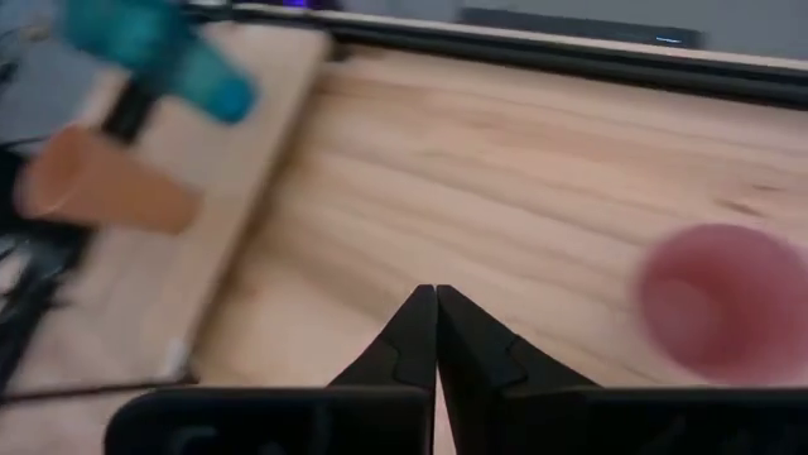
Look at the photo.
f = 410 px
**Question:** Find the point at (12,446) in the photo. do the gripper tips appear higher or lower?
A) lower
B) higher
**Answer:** B)

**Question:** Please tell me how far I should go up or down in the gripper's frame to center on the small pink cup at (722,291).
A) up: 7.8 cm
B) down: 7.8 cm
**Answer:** B)

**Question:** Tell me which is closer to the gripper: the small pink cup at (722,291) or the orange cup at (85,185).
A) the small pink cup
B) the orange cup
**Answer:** A)

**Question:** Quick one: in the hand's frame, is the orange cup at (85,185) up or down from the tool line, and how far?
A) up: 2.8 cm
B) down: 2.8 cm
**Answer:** B)

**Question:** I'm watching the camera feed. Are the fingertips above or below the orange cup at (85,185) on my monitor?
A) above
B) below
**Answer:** B)

